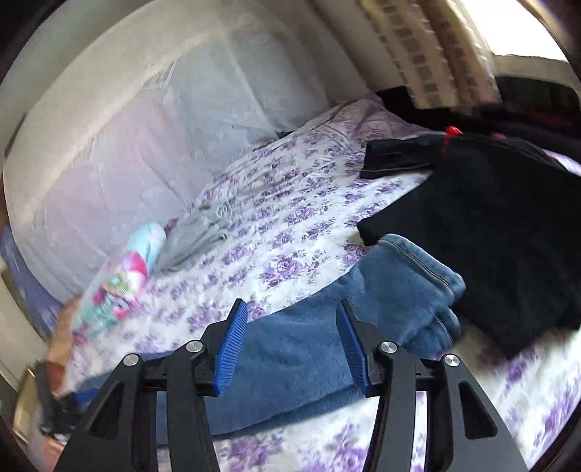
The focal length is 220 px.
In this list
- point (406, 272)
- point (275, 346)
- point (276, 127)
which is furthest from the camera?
point (276, 127)

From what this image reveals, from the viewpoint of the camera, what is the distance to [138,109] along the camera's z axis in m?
0.601

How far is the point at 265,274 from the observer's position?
0.356m

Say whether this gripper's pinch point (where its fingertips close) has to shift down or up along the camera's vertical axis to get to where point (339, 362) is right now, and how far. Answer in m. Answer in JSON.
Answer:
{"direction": "down", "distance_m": 0.061}

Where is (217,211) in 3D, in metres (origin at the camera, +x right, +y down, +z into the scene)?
(-0.204, -0.100, 0.594)

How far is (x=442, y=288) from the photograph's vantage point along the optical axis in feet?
0.488

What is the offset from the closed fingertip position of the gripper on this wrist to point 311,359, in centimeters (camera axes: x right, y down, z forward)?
(1.8, 6.5, 5.5)

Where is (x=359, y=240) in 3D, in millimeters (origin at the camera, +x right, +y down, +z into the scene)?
(101, -10, 323)

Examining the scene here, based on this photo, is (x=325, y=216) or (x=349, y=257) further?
(x=325, y=216)

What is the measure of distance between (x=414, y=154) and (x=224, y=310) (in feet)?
1.509

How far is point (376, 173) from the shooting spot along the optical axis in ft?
1.491

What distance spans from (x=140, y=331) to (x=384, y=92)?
1.103m

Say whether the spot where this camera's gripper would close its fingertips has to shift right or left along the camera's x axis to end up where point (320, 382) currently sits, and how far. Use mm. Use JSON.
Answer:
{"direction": "right", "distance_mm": 24}

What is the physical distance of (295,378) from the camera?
0.576 feet

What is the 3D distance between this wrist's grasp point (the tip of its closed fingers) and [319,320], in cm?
9.6

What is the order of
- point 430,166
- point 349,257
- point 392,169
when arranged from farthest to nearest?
point 392,169
point 430,166
point 349,257

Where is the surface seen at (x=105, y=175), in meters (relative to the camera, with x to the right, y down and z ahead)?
(-0.771, -0.297, 0.653)

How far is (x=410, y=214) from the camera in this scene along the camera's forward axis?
0.884 feet

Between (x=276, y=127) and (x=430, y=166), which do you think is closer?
(x=430, y=166)

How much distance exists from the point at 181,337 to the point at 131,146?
0.782m

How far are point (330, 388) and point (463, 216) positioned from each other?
0.221 metres

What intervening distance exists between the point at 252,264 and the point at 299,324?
0.204 meters

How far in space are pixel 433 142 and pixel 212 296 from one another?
1.705ft

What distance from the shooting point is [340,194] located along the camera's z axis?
1.538 feet

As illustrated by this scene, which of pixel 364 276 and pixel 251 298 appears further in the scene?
pixel 251 298

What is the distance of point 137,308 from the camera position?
1.597ft

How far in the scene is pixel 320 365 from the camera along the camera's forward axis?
17.6 centimetres
